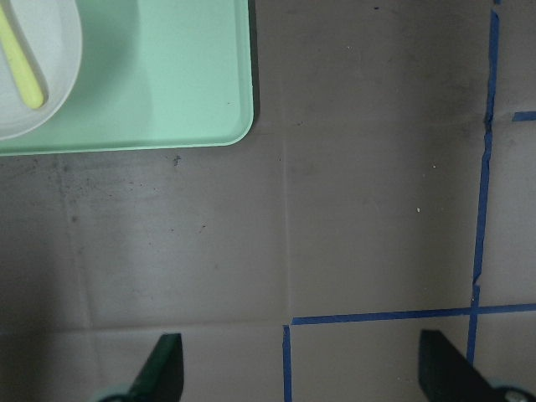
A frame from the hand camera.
The side-to-side move that centers the gripper on the spoon at pixel (30, 91) is ten inches left.
The jaws are nearer to one of the mint-green tray at pixel (164, 81) and the plate at pixel (48, 23), namely the mint-green tray.
Projected onto the approach axis, the distance from the fingertips to the spoon at pixel (30, 91) comes to ten inches.
Judging by the wrist camera, the tool tip reaches alignment with the spoon at pixel (30, 91) by moving up.
